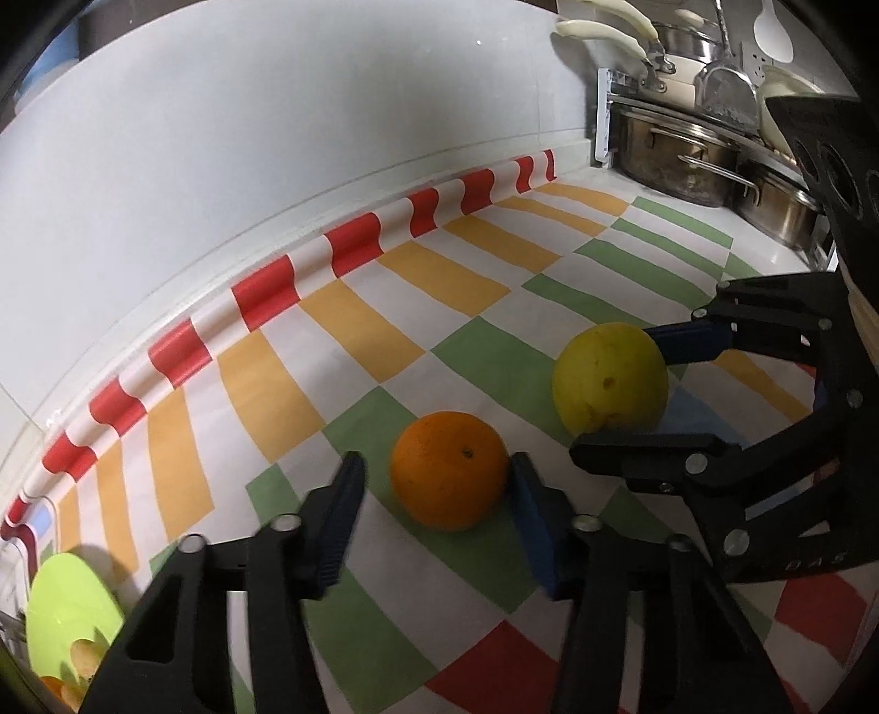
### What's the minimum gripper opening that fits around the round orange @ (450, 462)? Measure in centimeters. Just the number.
3.8

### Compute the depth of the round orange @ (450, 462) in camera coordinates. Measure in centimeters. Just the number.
10.1

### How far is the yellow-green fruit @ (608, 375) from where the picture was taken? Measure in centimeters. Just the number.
10.2

